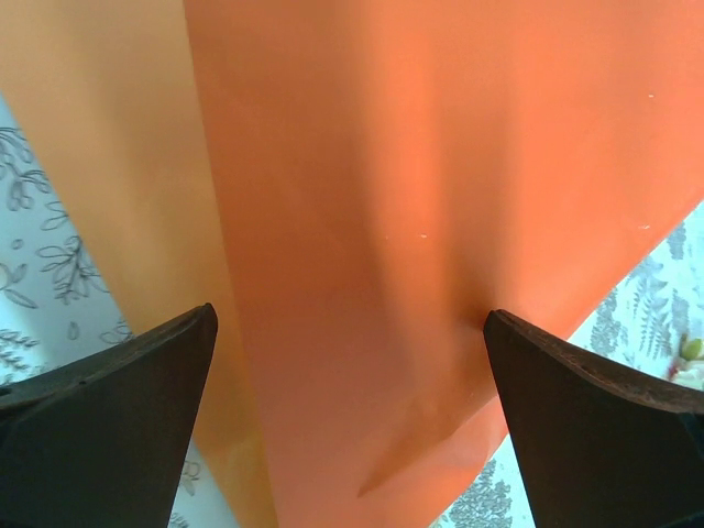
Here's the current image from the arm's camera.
> From the camera, how far is point column 239, row 504, in centimetres? No need to be exact.
18 centimetres
> I'd like the distance from the camera to point column 688, row 267. In centimetres, please. No need to be exact.
51 centimetres
> Along the viewing direction, how far away is point column 323, row 149, in centimetres? No need to be exact.
14 centimetres
> Hey, which is nearer the camera, point column 331, row 168 or point column 271, row 461?
point column 331, row 168
> Can you measure point column 454, row 278 to point column 323, row 149, in centimetres? No need to be exact.
7 centimetres
> Has point column 218, row 422 got more than 9 centimetres of space between it and the camera?
yes
> Could you estimate how far point column 454, row 278 is from the camera, in centimetres? No need to be exact.
16 centimetres
> Point column 239, row 504 from point column 331, row 168, distance, in centimetres? No need to be exact.
14 centimetres
